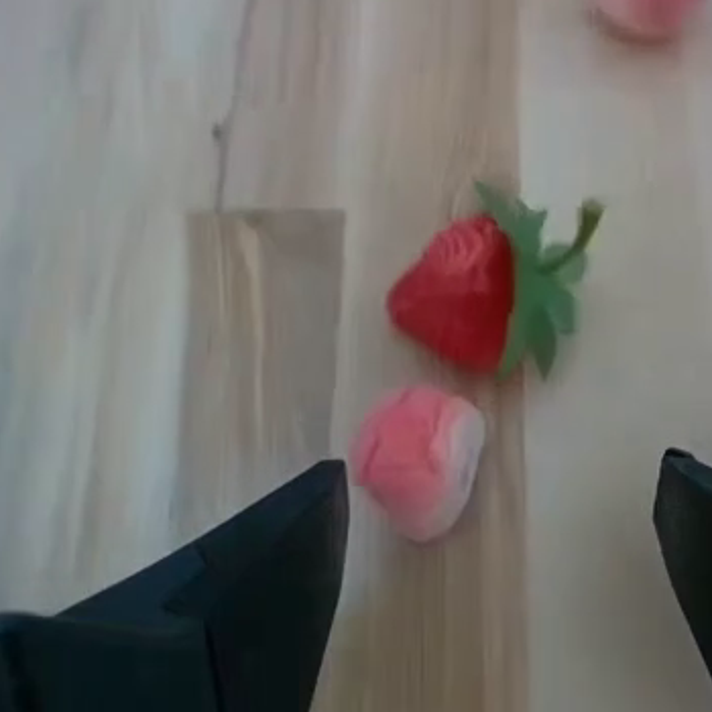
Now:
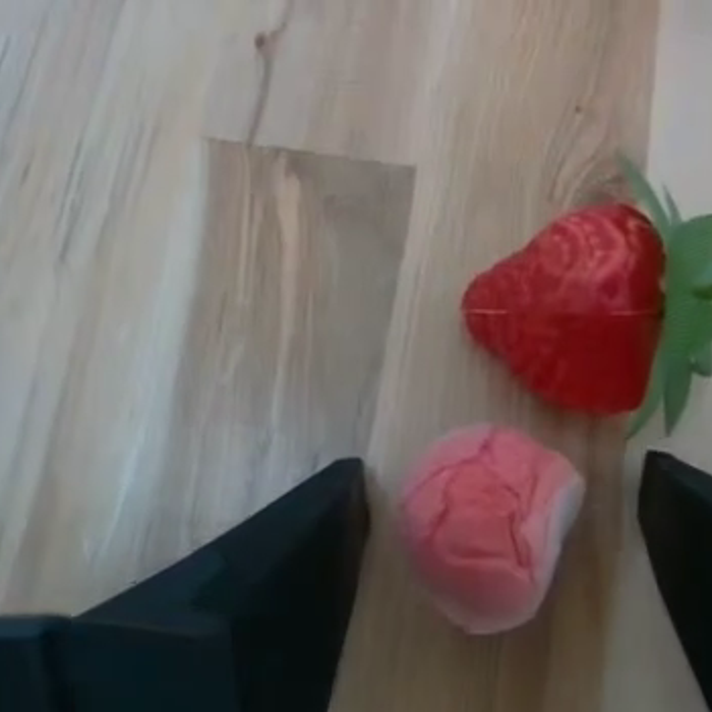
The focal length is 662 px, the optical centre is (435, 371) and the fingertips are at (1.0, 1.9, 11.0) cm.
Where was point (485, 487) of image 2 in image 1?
[403, 422]
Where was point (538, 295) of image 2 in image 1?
[430, 288]
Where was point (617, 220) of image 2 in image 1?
[478, 227]
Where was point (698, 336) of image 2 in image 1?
[546, 302]
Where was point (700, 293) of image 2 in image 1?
[542, 270]
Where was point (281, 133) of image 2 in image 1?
[240, 199]
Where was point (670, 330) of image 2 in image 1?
[519, 299]
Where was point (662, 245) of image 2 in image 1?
[508, 239]
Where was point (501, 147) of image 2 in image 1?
[406, 185]
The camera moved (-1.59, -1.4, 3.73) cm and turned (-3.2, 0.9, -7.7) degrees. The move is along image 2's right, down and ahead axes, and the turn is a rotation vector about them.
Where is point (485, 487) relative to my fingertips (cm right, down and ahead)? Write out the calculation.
In image 1: (403, 422)
Lens distortion: small
Without the rotation = (403, 422) rotated by (3.2, -0.9, 7.7) degrees = (389, 380)
Disparity in y = 380 - 487 = -107 px
Pixels from centre = 380 - 371 = 9 px
Depth = (focal length · move down - pixels from centre · move ahead) / disparity = (662 · (-1.4) - 9 · 3.73) / (-107) = (-926.8 - 33.57) / (-107) = -960.37 / (-107) = 9.0 cm
Right of the camera = (x - centre x) · depth / focal length = (485 - 435) · 9.0 / 662 = 0.7 cm
Down from the camera = (y - centre y) · depth / focal length = (487 - 371) · 9.0 / 662 = 1.6 cm
Offset = (right, down, depth) - fingertips = (0.7, 1.6, 9.0) - (1.0, 1.9, 11.0) = (-0.3, -0.3, -2.0) cm
Between the fingers? yes
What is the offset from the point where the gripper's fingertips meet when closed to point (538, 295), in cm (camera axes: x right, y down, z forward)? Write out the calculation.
In image 1: (430, 288)
Lens distortion: small
Without the rotation = (430, 288) rotated by (3.2, -0.9, 7.7) degrees = (433, 250)
Disparity in x = 433 - 538 = -105 px
Pixels from centre = 433 - 435 = -2 px
Depth = (focal length · move right - pixels from centre · move ahead) / disparity = (662 · (-1.59) - (-2) · 3.73) / (-105) = (-1052.58 - (-7.46)) / (-105) = -1045.12 / (-105) = 10.0 cm
Right of the camera = (x - centre x) · depth / focal length = (538 - 435) · 10.0 / 662 = 1.6 cm
Down from the camera = (y - centre y) · depth / focal length = (295 - 371) · 10.0 / 662 = -1.1 cm
Offset = (right, down, depth) - fingertips = (1.6, -1.1, 10.0) - (1.0, 1.9, 11.0) = (0.6, -3.0, -1.0) cm
Between the fingers? no
